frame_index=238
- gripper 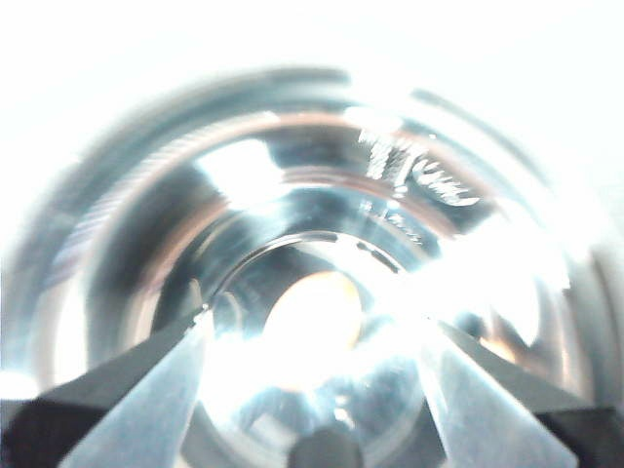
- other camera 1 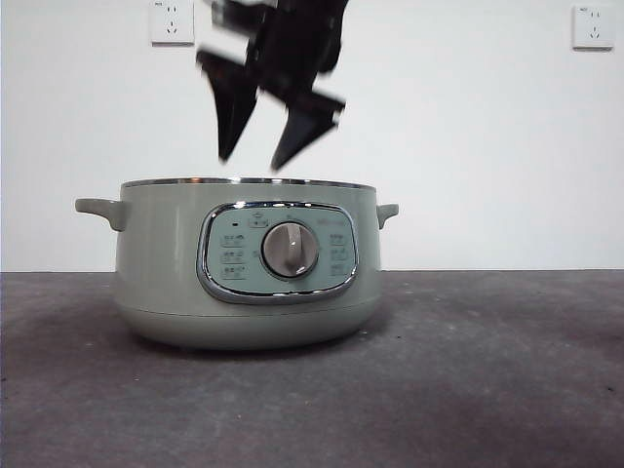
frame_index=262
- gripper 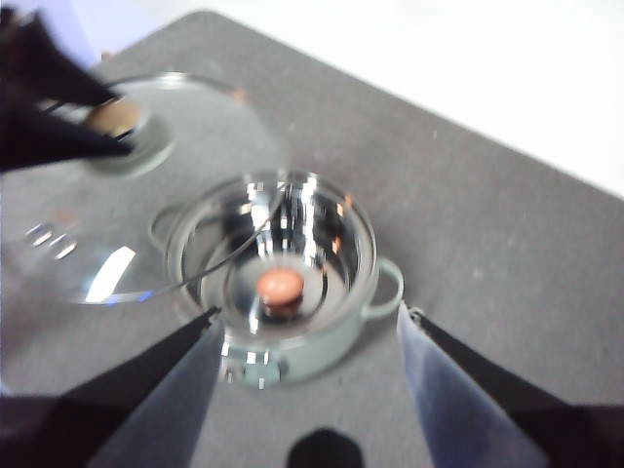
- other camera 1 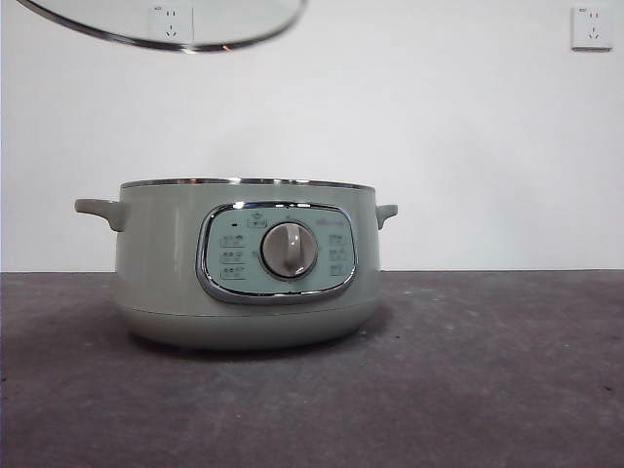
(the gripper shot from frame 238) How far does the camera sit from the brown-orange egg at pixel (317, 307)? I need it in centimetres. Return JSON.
{"value_cm": 26.6}

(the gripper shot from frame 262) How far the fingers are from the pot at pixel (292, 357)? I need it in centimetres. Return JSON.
{"value_cm": 33.4}

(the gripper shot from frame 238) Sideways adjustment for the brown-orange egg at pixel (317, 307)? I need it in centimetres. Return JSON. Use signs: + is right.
{"right_cm": -0.1}

